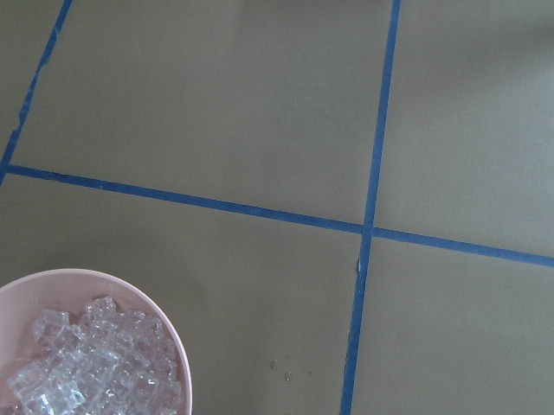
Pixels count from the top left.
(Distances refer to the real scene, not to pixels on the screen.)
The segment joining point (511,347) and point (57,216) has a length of 0.485 m.
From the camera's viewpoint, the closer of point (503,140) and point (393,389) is point (393,389).
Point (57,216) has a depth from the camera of 0.426 m.
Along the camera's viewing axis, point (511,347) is 0.396 m out.
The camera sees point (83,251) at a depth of 0.417 m.
